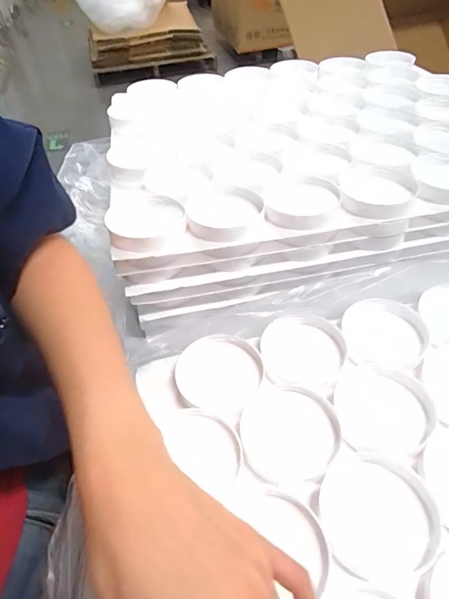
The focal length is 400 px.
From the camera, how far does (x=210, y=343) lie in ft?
1.246

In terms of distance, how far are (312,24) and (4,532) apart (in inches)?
48.57

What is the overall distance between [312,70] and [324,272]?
0.435 m

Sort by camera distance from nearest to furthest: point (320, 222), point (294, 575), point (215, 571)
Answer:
point (215, 571), point (294, 575), point (320, 222)

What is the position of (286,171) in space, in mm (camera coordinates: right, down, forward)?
(68, -142, 448)

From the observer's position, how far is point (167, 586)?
0.565 ft

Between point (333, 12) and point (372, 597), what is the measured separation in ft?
3.885

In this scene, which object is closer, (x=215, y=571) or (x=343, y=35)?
(x=215, y=571)

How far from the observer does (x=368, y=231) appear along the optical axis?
1.326 ft

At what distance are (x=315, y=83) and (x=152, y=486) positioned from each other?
0.640 m

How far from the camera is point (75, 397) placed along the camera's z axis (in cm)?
23.7

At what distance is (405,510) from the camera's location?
11.32 inches

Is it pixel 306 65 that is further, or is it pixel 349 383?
pixel 306 65

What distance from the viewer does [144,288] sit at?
15.73 inches

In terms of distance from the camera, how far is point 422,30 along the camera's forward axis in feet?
4.423

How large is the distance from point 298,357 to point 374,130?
1.063 feet

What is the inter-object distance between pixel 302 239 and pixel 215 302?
11.2 centimetres

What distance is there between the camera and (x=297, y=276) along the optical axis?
425 millimetres

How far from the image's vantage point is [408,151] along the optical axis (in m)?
0.471

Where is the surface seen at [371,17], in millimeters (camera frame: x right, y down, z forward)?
(366, -704, 1008)

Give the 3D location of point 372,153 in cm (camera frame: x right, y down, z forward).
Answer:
(17.4, -17.1, 47.5)

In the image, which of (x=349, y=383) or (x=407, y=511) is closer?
(x=407, y=511)

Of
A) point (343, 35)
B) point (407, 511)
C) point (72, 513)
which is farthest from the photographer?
point (343, 35)
